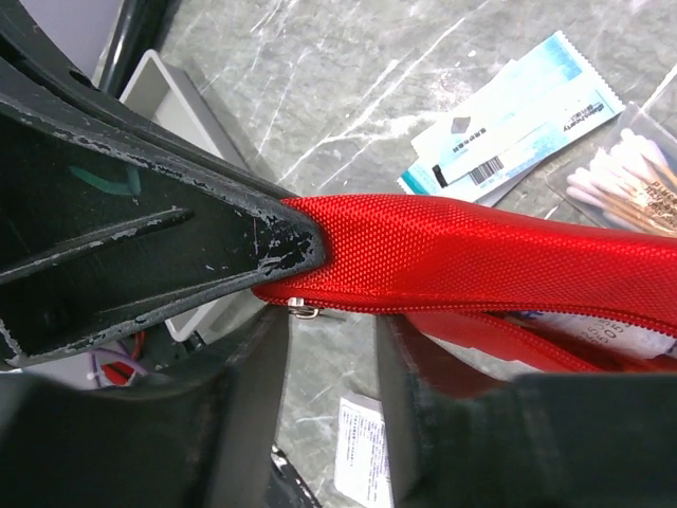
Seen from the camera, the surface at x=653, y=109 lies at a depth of 21.4 cm.
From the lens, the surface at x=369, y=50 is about 30.0 cm away.
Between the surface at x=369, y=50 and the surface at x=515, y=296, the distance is 25.0 cm.
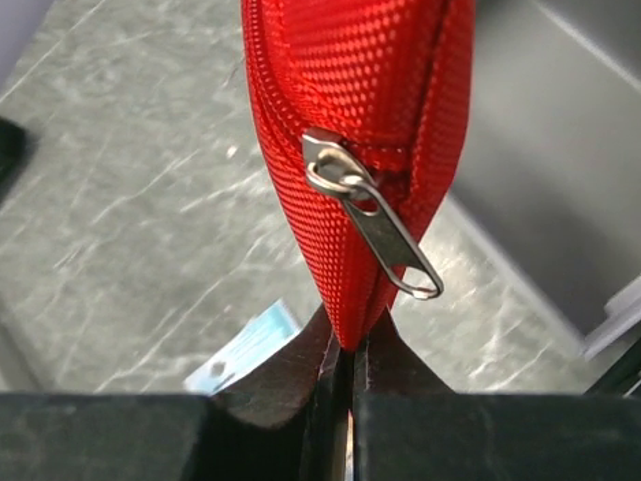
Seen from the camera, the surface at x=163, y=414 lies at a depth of 3.4 cm.
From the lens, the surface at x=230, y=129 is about 48.0 cm away.
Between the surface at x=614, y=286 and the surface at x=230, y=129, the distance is 33.3 cm.
